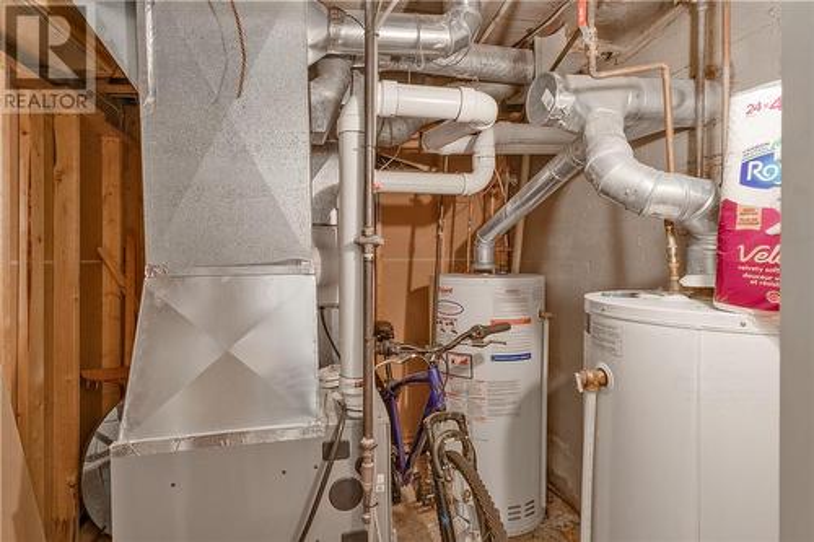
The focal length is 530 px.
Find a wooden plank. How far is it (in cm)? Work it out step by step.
Location: (65, 331)
Edges: (65, 539), (69, 116)
Size in the image = sqrt((69 - 65)^2 + (539 - 116)^2) = 423 px
Real size: about 168.4 cm
Distance = focal length * real size / size in the image = 530 * 168.4 / 423 = 211.0 cm
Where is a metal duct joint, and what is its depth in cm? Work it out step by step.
Location: (612, 96)
Edges: (526, 100), (717, 101)
Size in the image = sqrt((717 - 526)^2 + (101 - 100)^2) = 191 px
Real size: about 60.9 cm
Distance = focal length * real size / size in the image = 530 * 60.9 / 191 = 169.0 cm
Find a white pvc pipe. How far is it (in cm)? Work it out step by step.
Location: (350, 251)
Edges: (350, 410), (354, 95)
Size in the image = sqrt((354 - 350)^2 + (410 - 95)^2) = 315 px
Real size: about 90.6 cm
Distance = focal length * real size / size in the image = 530 * 90.6 / 315 = 152.4 cm
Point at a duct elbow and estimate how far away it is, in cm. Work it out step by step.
Location: (653, 191)
Edges: (586, 126), (715, 253)
Size in the image = sqrt((715 - 586)^2 + (253 - 126)^2) = 181 px
Real size: about 51.5 cm
Distance = focal length * real size / size in the image = 530 * 51.5 / 181 = 150.8 cm
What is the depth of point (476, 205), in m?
3.121
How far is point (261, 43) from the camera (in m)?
1.494
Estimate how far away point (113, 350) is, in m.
2.466
